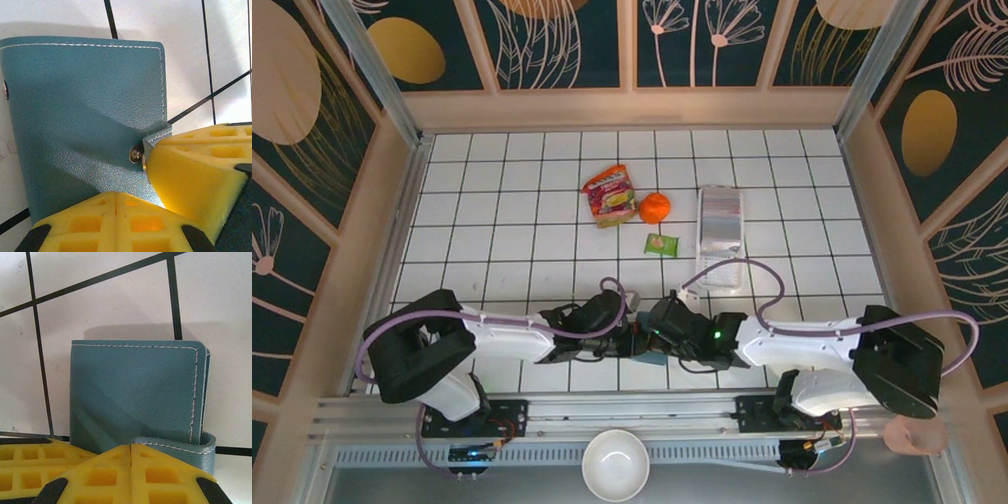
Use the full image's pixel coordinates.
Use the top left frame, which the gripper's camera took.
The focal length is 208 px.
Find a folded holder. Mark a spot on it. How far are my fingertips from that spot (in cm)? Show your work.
Where the fingertips would meet: at (113, 202), depth ≈ 9.4 cm
Folded holder: at (80, 105), depth ≈ 8.0 cm
Forward = object depth - fingertip depth = 8.0 - 9.4 = -1.4 cm
Right of the fingertips ≈ -1.3 cm
Down from the fingertips ≈ -4.3 cm
Straight-line distance = √(forward² + right² + down²) = √((-1.4)² + (-1.3)² + (-4.3)²) = 4.7 cm
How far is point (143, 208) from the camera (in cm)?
7.4
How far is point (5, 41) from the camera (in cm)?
6.5
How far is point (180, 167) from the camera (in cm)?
7.4
